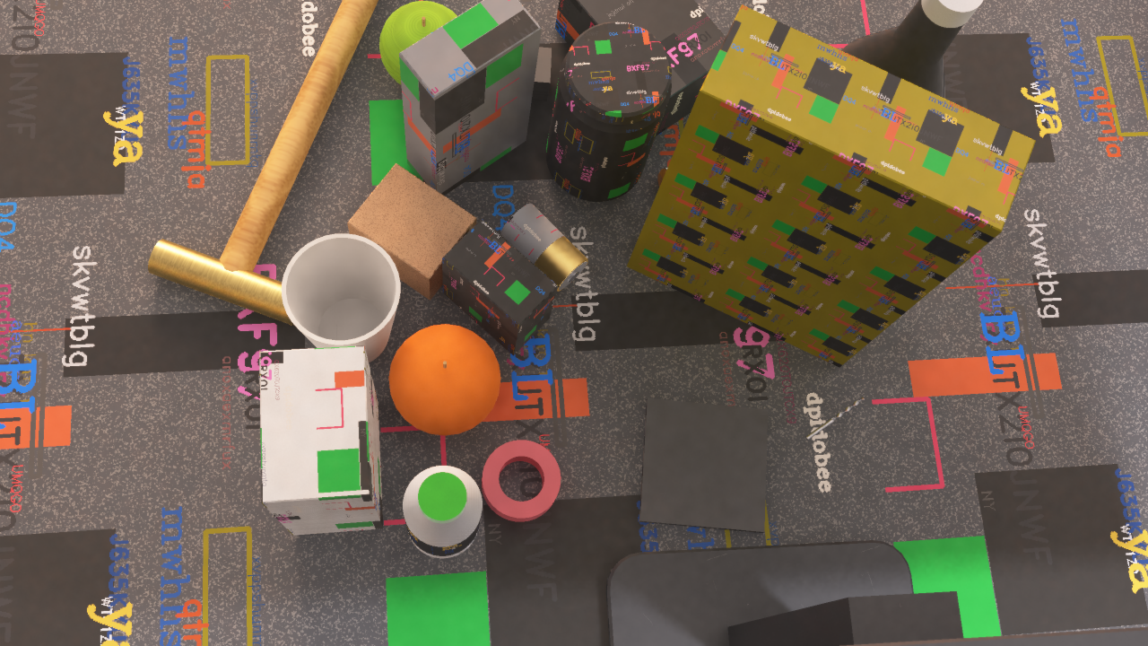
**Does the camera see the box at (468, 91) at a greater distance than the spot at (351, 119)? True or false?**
False.

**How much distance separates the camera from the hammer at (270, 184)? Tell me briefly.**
Around 35.4in.

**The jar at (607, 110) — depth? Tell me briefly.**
Maybe 31.8in.

